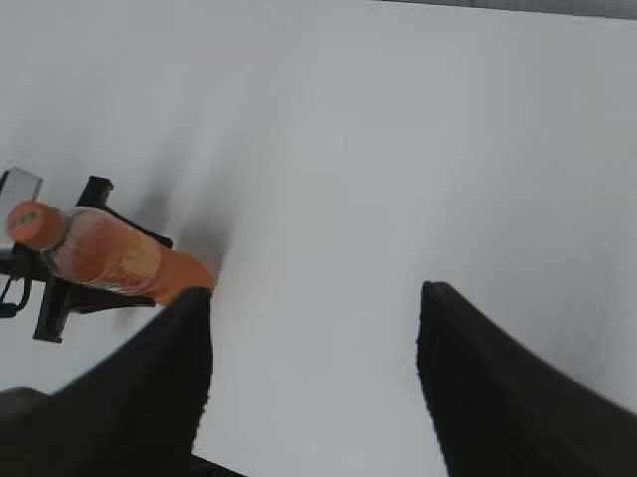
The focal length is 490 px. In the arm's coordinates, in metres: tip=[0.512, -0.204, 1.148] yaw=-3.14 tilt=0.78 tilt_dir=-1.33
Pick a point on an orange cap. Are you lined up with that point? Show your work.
Orange cap: at (36, 224)
Spot straight below the gripper: (401, 368)
Offset right in the image ~ -0.225 m
Offset up in the image ~ 0.091 m
Image right, in the arm's axes = (cos(yaw), sin(yaw)) = (cos(-3.14), sin(-3.14)) = (-1.000, -0.002)
Image up, in the arm's axes = (-sin(yaw), cos(yaw)) = (0.002, -1.000)
Move = offset right * image right + offset up * image up = -0.225 * (-1.000, -0.002) + 0.091 * (0.002, -1.000) = (0.225, -0.091) m
Goal = tip + move = (0.512, -0.204) + (0.225, -0.091) = (0.737, -0.295) m
Length of the move = sqrt(0.225**2 + (-0.091)**2) = 0.243 m
Lined up (within 0.02 m)? 0.243 >= 0.02, so no
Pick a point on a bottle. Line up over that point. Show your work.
Bottle: at (92, 248)
Spot straight below the gripper: (401, 368)
Offset right in the image ~ -0.215 m
Offset up in the image ~ 0.085 m
Image right, in the arm's axes = (cos(yaw), sin(yaw)) = (cos(-3.14), sin(-3.14)) = (-1.000, -0.002)
Image up, in the arm's axes = (-sin(yaw), cos(yaw)) = (0.002, -1.000)
Move = offset right * image right + offset up * image up = -0.215 * (-1.000, -0.002) + 0.085 * (0.002, -1.000) = (0.215, -0.085) m
Goal = tip + move = (0.512, -0.204) + (0.215, -0.085) = (0.727, -0.289) m
Length of the move = sqrt(0.215**2 + (-0.085)**2) = 0.231 m
Lined up already (within 0.02 m)? 0.231 >= 0.02, so no
